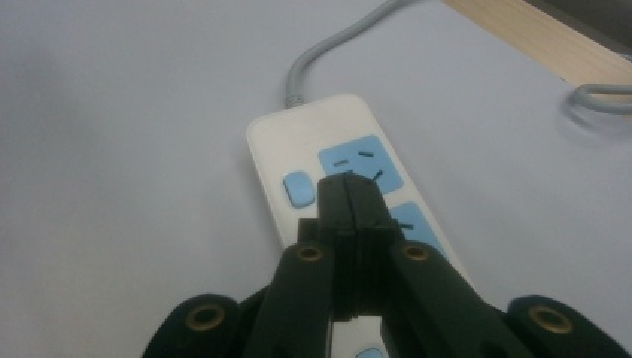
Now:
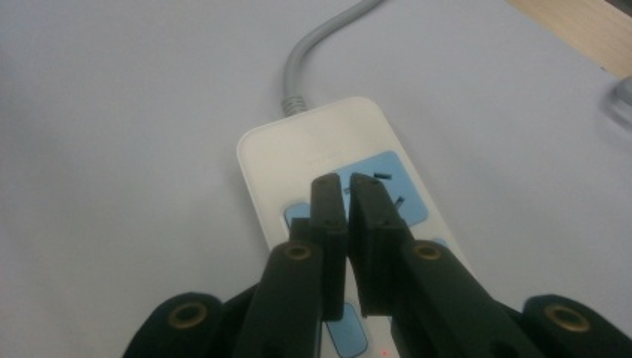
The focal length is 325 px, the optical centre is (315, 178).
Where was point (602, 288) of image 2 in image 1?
[561, 258]
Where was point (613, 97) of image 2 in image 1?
[571, 102]
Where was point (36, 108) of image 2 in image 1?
[80, 104]
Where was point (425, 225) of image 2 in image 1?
[400, 193]
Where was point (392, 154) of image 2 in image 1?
[374, 137]
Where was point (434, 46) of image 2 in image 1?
[416, 60]
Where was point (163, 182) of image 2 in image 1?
[183, 164]
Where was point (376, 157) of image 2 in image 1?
[361, 139]
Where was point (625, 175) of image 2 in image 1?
[581, 165]
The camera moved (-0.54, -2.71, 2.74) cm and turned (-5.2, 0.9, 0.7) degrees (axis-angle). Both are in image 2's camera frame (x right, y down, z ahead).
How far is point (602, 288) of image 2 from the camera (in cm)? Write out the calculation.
Match in image 1: (561, 258)
Lens distortion: small
Without the rotation = (561, 258) rotated by (5.2, -0.9, -0.7) degrees = (550, 224)
Parallax in y = 224 - 288 = -64 px
Pixels from centre = 224 - 178 = 46 px
Depth = (focal length · move down - pixels from centre · move ahead) / parallax = (325 · (-2.71) - 46 · 2.74) / (-64) = (-880.75 - 126.04) / (-64) = -1006.79 / (-64) = 15.7 cm
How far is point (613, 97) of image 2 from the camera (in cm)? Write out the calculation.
Match in image 1: (571, 102)
Lens distortion: small
Without the rotation = (571, 102) rotated by (5.2, -0.9, -0.7) degrees = (568, 68)
Parallax in x = 568 - 613 = -45 px
Pixels from centre = 568 - 315 = 253 px
Depth = (focal length · move right - pixels from centre · move ahead) / parallax = (325 · (-0.54) - 253 · 2.74) / (-45) = (-175.5 - 693.22) / (-45) = -868.72 / (-45) = 19.3 cm
